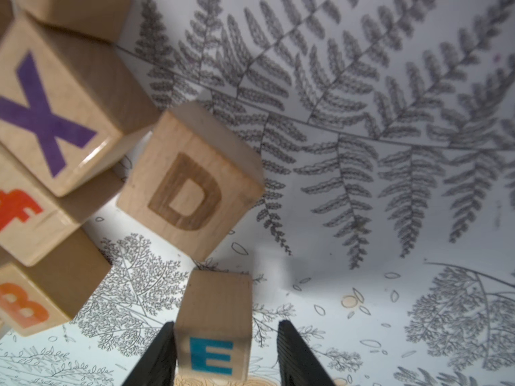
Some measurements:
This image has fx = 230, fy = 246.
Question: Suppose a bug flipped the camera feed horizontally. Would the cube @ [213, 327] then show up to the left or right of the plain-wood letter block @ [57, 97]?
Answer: left

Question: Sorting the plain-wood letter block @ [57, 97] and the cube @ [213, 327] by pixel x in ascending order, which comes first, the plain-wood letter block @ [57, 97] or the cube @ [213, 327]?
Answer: the plain-wood letter block

